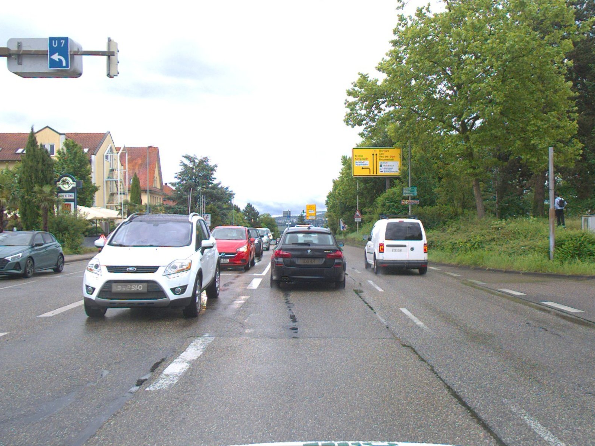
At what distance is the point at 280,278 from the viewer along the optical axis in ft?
44.5

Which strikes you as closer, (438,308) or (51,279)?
(438,308)

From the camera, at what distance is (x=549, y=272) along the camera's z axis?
20.0 m

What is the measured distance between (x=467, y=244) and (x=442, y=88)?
1034 centimetres

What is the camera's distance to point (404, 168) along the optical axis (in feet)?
125

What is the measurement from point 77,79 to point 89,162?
191 ft

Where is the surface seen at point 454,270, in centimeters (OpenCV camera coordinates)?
(565, 163, 2135)

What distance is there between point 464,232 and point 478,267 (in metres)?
4.59

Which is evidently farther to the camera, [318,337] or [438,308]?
[438,308]

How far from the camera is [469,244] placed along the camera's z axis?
971 inches

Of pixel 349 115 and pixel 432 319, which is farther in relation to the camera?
pixel 349 115

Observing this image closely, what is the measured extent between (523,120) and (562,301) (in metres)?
17.4

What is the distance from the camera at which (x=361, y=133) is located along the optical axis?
103 ft

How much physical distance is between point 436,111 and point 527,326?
67.2 feet

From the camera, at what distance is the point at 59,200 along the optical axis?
35.1m

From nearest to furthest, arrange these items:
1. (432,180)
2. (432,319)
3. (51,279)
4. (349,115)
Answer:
(432,319) → (51,279) → (349,115) → (432,180)

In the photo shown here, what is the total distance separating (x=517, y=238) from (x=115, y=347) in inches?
779

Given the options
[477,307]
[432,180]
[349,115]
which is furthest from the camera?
[432,180]

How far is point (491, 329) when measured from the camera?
891cm

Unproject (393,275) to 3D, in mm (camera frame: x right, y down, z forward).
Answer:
(3043, 1587, 18936)

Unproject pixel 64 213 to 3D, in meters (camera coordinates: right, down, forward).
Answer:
(-13.85, -0.53, 36.29)

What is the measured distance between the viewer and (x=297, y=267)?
13.5 metres

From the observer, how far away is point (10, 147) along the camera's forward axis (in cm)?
7965
